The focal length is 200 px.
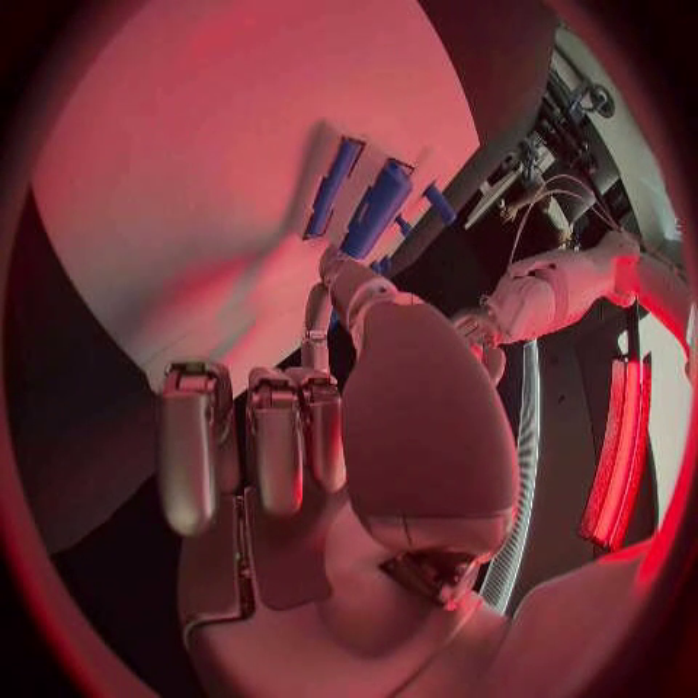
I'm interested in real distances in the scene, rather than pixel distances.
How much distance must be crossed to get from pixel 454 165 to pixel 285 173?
0.795 feet

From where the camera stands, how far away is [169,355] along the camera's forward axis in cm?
10.7

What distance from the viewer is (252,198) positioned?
78 millimetres

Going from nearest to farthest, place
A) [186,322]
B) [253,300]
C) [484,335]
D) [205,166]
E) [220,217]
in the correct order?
[205,166], [220,217], [186,322], [253,300], [484,335]

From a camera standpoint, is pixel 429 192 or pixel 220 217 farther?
pixel 429 192

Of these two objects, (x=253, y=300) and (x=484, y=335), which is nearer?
(x=253, y=300)

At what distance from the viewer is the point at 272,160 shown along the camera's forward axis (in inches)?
2.72

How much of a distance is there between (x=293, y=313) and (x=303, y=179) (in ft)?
0.51

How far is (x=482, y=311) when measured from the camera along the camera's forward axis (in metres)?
0.30

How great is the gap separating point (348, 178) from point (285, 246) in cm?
5.7

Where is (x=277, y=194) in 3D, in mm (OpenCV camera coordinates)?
(-35, -64, 86)

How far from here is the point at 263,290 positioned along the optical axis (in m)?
0.15

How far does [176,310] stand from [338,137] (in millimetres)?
113

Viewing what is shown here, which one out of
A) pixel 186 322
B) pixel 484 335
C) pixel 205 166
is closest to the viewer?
pixel 205 166

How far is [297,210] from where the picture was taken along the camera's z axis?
0.347ft

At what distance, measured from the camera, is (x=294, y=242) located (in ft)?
0.42

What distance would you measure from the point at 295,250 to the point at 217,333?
0.08 meters

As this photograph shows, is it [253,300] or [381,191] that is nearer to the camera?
[381,191]

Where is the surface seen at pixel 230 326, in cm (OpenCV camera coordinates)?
(-9.6, -1.4, 14.8)

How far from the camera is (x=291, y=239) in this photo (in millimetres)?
125

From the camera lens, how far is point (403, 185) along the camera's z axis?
0.10 meters

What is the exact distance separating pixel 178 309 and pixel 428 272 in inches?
57.87

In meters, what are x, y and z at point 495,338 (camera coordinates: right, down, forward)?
(0.261, -0.013, 0.279)
